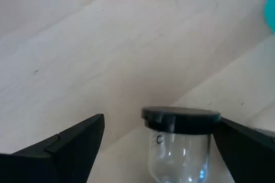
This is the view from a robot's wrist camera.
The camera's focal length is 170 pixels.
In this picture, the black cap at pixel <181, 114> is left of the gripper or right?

right

